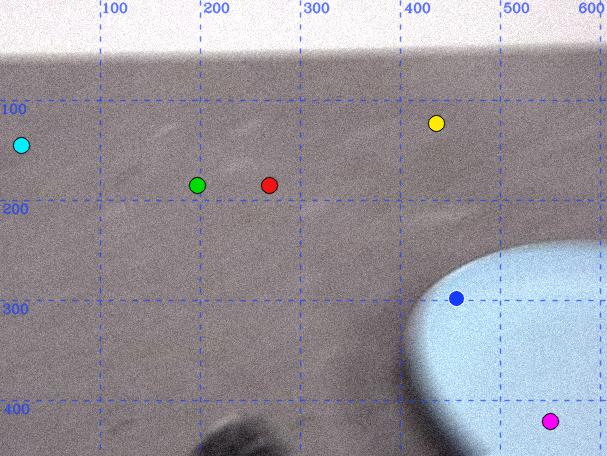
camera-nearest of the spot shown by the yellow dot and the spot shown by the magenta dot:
the spot shown by the magenta dot
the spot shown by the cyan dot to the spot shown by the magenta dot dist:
0.405 meters
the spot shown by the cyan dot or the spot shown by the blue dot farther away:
the spot shown by the cyan dot
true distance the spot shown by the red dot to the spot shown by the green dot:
0.047 meters
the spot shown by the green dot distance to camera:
0.499 meters
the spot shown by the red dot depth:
0.505 meters
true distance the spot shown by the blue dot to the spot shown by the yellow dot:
0.294 meters
